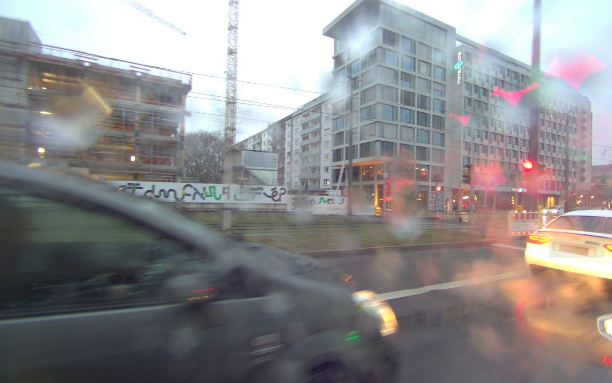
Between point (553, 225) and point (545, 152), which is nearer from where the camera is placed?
point (553, 225)

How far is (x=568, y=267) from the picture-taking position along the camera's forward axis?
4.97 meters

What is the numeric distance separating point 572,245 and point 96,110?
51.1 metres

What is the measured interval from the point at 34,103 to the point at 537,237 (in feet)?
146

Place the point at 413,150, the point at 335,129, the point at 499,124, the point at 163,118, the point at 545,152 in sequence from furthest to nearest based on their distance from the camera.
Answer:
the point at 545,152, the point at 499,124, the point at 335,129, the point at 413,150, the point at 163,118

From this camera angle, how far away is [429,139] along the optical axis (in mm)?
59441

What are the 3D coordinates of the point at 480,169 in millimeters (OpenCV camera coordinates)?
(35636, -4750, 65054)

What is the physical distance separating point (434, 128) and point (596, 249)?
198 feet

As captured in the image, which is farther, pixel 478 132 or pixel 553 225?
pixel 478 132

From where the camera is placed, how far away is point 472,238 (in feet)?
35.8

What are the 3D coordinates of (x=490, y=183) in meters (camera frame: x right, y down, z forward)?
(38.20, -2.04, 66.01)

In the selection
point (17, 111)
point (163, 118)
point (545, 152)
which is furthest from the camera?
point (545, 152)

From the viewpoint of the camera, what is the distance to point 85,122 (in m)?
37.0

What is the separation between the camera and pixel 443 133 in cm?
6168

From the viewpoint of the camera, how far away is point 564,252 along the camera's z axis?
5.10m

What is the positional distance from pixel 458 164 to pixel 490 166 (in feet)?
35.0

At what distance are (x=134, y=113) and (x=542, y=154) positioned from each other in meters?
89.0

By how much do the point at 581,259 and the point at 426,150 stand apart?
5810cm

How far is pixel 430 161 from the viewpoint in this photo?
59763 millimetres

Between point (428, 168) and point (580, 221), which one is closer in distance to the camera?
point (580, 221)

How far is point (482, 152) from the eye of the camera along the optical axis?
213 ft

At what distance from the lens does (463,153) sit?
202 ft

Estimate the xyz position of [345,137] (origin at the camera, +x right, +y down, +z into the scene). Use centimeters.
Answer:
(713, -1042, 6080)
